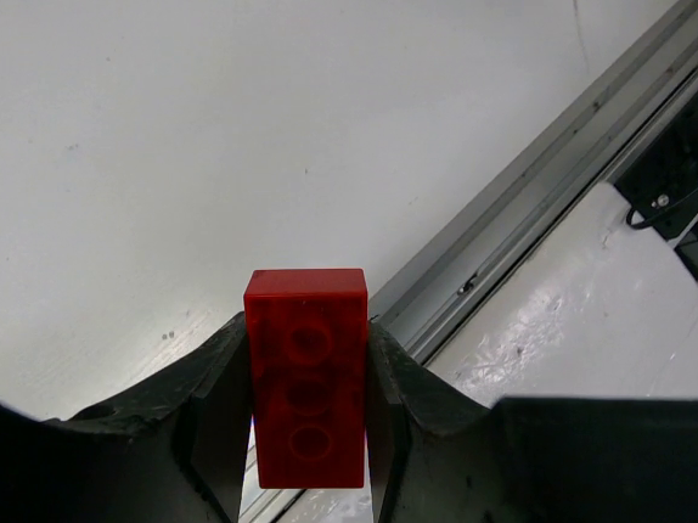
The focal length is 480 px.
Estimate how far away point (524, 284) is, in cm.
38.7
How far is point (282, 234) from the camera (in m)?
0.370
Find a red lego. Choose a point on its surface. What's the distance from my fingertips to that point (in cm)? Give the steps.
Where the fingertips would meet: pixel (310, 328), depth ~ 14.9 cm
Red lego: pixel (307, 315), depth ~ 12.6 cm
Forward = object depth - fingertip depth = 12.6 - 14.9 = -2.3 cm
Right of the fingertips ~ 0.0 cm
Down from the fingertips ~ -0.6 cm
Total distance = sqrt(forward**2 + right**2 + down**2) = sqrt((-2.3)**2 + 0.0**2 + (-0.6)**2) = 2.4 cm
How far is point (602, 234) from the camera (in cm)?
40.5
